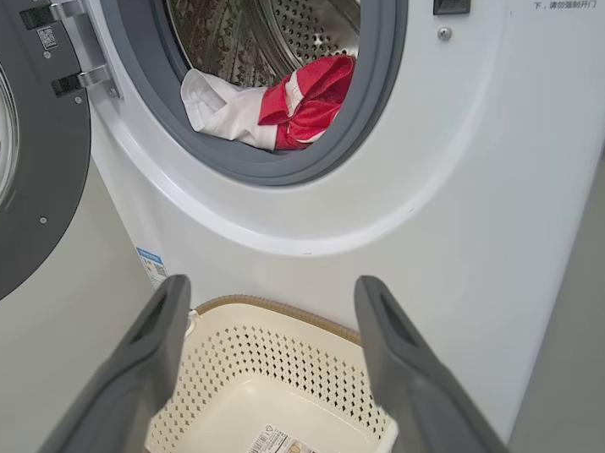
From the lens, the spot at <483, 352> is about 378 millimeters away.
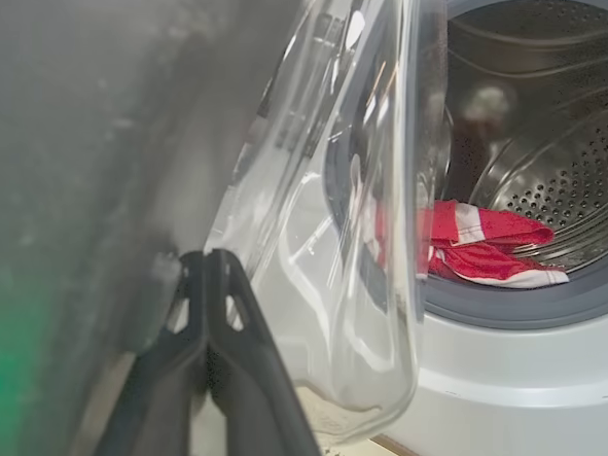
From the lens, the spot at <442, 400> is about 552 millimeters away.
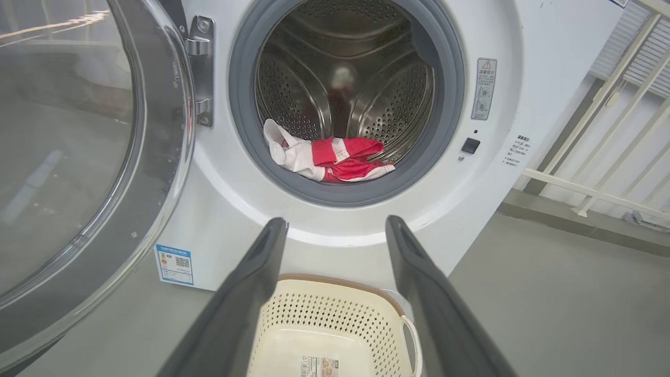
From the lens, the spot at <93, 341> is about 397 millimeters away.
